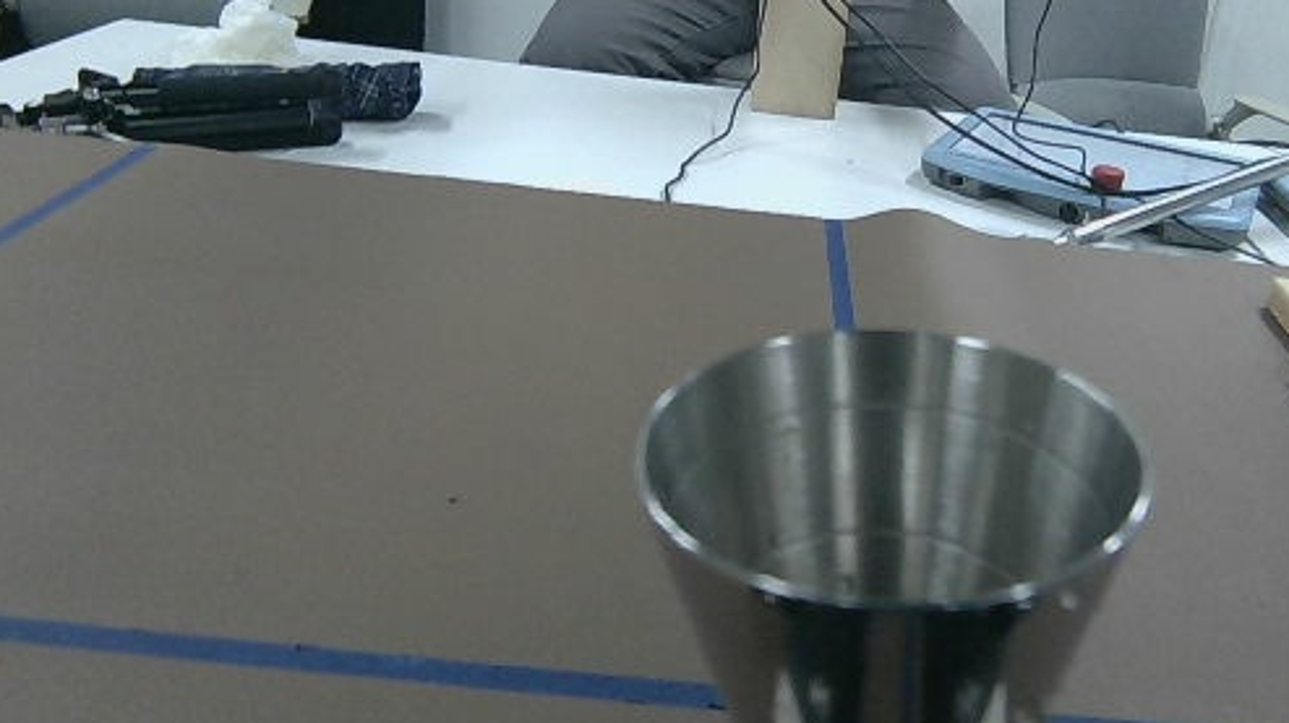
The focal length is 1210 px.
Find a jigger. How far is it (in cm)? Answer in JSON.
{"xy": [891, 523], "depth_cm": 22.0}
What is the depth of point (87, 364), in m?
0.476
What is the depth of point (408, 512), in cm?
41.0
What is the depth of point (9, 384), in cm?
45.6
